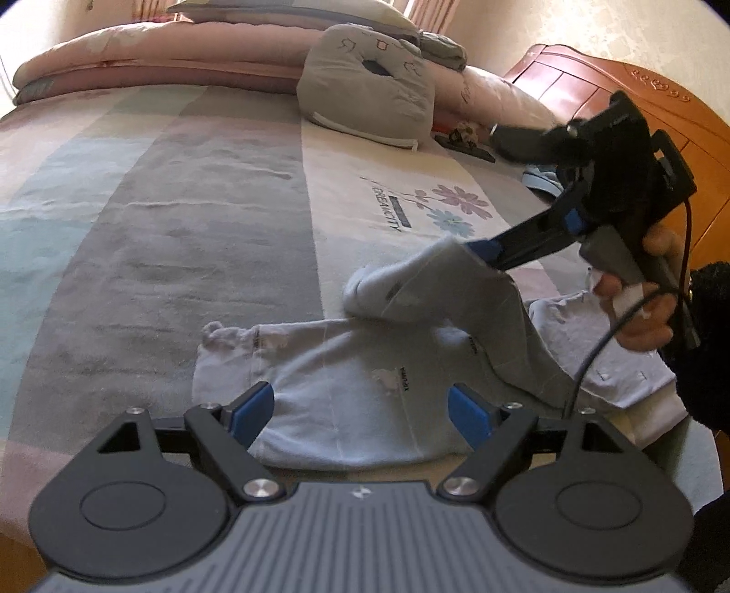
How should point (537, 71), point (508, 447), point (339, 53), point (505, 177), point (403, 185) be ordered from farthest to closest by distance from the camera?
point (537, 71) > point (505, 177) > point (339, 53) > point (403, 185) > point (508, 447)

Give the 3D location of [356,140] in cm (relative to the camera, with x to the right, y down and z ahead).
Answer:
(-0.8, -31.0, 58.1)

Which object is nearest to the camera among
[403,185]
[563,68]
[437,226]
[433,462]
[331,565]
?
[331,565]

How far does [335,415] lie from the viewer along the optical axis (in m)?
0.21

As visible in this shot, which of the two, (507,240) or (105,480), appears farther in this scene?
(507,240)

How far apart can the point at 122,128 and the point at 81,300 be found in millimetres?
405

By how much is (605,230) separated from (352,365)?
7.58 inches

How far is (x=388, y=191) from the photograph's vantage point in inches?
18.28

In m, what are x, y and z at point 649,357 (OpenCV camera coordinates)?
(0.452, 0.079, 0.388)

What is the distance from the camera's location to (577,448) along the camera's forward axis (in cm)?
6.5

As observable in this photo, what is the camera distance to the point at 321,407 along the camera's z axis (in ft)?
0.69

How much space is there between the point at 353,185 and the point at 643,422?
19.45 inches

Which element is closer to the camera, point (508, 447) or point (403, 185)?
point (508, 447)

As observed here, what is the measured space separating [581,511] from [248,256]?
0.29 metres

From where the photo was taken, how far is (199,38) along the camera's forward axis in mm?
561

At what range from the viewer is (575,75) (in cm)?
107.3

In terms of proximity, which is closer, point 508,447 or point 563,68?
point 508,447

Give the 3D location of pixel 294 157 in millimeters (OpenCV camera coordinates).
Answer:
(-97, -218, 455)

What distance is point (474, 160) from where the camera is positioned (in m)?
0.74

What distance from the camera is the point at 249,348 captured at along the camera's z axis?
8.46 inches

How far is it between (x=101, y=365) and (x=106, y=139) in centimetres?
42.7

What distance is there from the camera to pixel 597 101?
975mm

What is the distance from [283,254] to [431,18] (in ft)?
8.14
